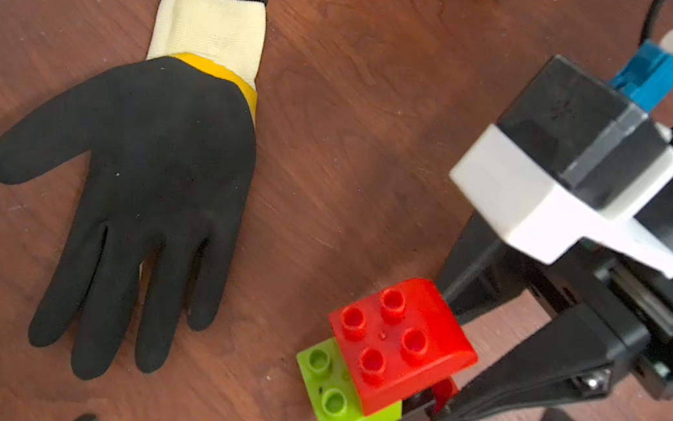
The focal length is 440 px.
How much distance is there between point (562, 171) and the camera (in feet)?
0.438

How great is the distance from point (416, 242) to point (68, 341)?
220 millimetres

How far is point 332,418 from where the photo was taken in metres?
0.184

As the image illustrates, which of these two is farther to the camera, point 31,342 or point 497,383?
point 31,342

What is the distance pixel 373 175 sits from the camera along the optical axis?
30.8 centimetres

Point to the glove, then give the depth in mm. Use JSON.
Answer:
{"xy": [155, 194], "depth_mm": 266}

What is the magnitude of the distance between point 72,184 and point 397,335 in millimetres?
224

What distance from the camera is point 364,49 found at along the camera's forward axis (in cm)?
32.9

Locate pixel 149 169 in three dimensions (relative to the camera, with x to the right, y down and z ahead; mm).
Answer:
(-117, -24, 271)

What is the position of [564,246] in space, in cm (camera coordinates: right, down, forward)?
(7.3, 1.0, 14.5)

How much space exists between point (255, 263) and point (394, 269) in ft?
0.297

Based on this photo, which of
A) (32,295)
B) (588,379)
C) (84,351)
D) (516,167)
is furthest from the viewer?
(32,295)

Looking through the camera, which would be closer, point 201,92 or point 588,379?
point 588,379

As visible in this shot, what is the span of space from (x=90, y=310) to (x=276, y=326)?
0.104 meters

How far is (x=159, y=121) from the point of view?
277 mm

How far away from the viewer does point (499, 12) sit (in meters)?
0.356

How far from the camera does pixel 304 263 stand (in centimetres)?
28.7

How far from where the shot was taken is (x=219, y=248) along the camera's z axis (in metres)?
0.258
